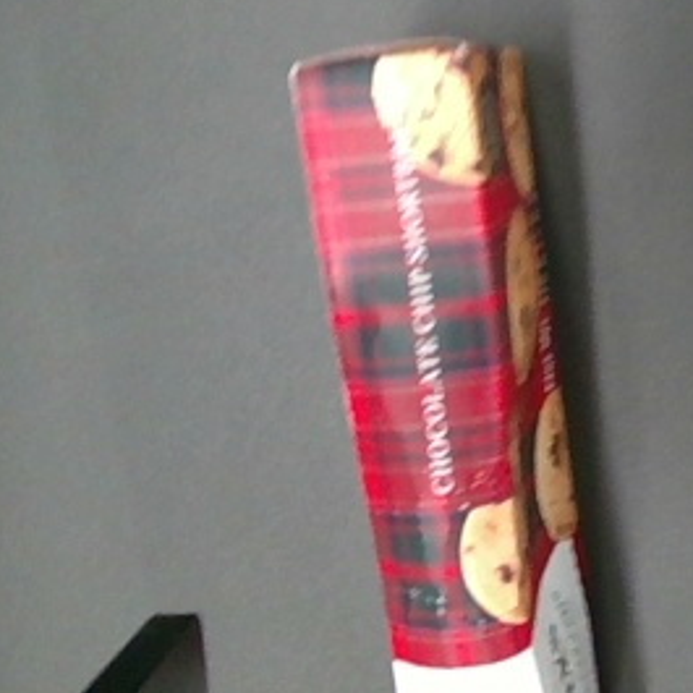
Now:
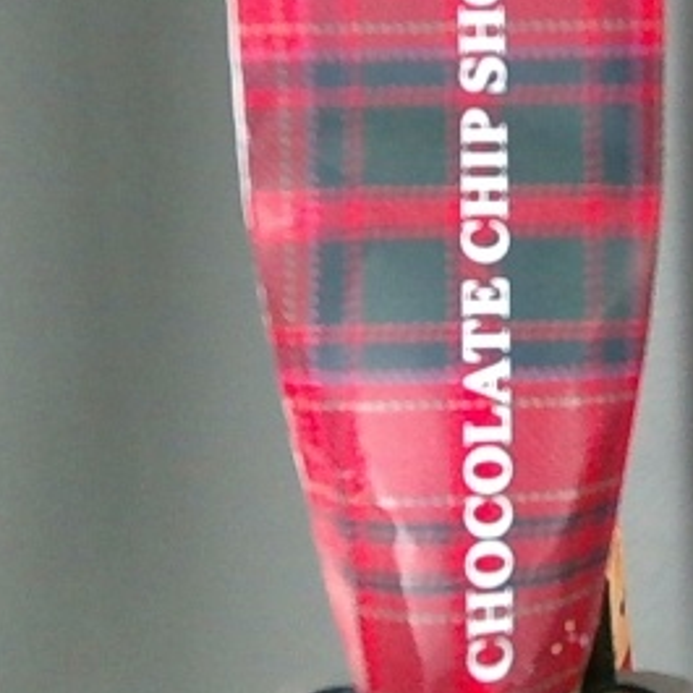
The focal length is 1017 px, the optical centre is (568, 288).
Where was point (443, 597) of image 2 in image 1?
moved
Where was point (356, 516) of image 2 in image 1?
moved
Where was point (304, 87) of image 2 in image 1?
moved
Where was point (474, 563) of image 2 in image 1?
moved
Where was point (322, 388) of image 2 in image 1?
moved
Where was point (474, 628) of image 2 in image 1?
moved
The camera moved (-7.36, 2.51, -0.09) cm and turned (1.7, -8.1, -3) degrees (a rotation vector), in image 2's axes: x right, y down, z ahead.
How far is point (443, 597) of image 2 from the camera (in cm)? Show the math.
Match in image 1: it moved, so can't triangulate
Estimated depth ≈ 10.0 cm
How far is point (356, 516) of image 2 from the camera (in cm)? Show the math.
Match in image 1: it moved, so can't triangulate
Estimated depth ≈ 9.9 cm
